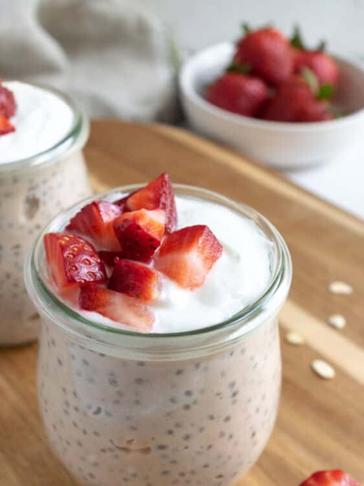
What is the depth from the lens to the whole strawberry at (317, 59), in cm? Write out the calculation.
Edges: (290, 43), (338, 72)
Actual span across the line of sight ≈ 2.5 cm
Span in the image = √((338 - 290)² + (72 - 43)²) = 56 px
Focal length ≈ 1340 px
Distance = focal length × actual span / span in the image = 1340 × 2.5 / 56 = 59.8 cm
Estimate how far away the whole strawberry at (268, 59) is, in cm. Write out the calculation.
Edges: (234, 57), (294, 57)
Actual span across the line of sight ≈ 2.7 cm
Span in the image = 294 - 234 = 60 px
Distance = focal length × actual span / span in the image = 1340 × 2.7 / 60 = 60.3 cm
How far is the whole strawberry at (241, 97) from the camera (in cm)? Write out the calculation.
Edges: (210, 84), (266, 103)
Actual span across the line of sight ≈ 2.6 cm
Span in the image = √((266 - 210)² + (103 - 84)²) = 59 px
Distance = focal length × actual span / span in the image = 1340 × 2.6 / 59 = 59.1 cm
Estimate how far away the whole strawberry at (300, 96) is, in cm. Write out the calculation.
Edges: (262, 114), (330, 114)
Actual span across the line of sight ≈ 2.9 cm
Span in the image = 330 - 262 = 68 px
Distance = focal length × actual span / span in the image = 1340 × 2.9 / 68 = 57.1 cm
